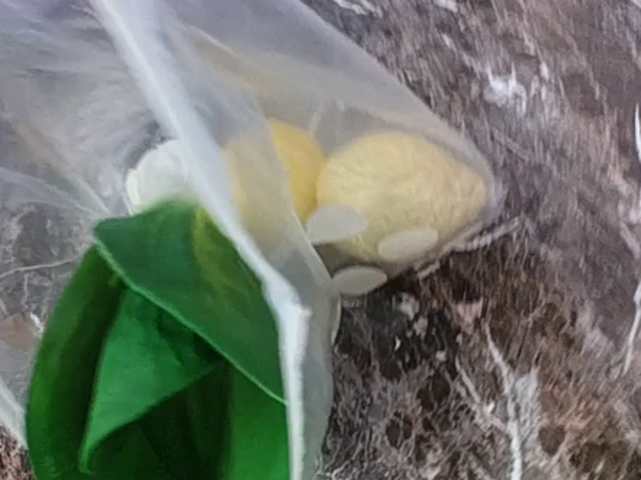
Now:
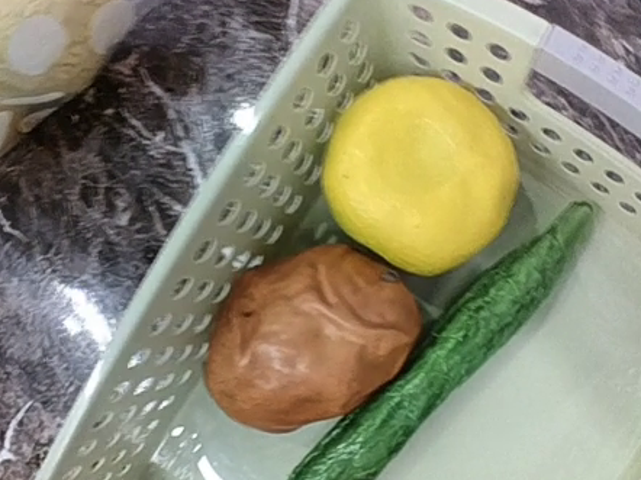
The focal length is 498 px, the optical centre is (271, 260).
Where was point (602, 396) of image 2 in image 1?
out of view
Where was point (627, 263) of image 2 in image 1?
out of view
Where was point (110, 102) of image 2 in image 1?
[443, 344]
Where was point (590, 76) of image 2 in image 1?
out of view
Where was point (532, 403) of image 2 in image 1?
out of view
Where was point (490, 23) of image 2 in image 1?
out of view
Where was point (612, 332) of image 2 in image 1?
out of view
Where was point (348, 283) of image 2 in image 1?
out of view
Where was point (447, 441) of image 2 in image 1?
out of view
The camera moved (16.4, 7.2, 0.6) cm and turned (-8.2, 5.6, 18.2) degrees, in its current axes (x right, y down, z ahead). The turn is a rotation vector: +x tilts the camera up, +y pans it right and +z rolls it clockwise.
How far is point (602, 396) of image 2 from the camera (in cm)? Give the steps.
Same point in image 1: out of view, so can't triangulate
Depth by eye ≈ 17.6 cm
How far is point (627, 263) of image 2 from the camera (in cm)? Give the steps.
Same point in image 1: out of view, so can't triangulate
Depth by eye ≈ 17.8 cm
